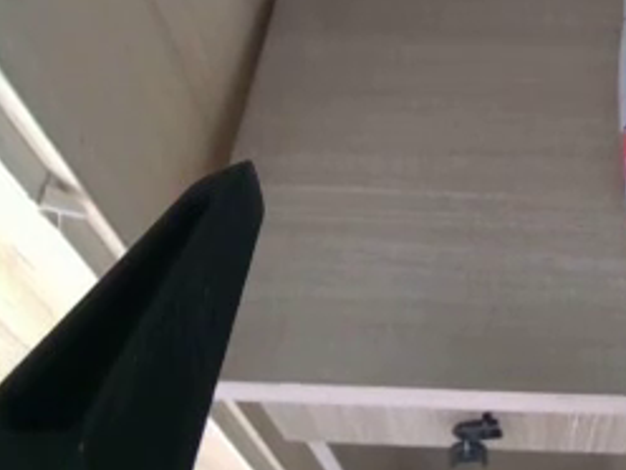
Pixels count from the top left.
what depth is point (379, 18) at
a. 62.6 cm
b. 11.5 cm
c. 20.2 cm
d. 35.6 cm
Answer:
a
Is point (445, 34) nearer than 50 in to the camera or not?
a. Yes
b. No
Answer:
a
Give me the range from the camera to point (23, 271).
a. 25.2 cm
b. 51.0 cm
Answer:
b
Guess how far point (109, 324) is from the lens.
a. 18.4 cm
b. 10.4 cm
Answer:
b
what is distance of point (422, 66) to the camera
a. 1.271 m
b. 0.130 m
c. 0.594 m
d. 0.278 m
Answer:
c
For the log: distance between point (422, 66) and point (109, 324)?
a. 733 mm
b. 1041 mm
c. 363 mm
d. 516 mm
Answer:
d
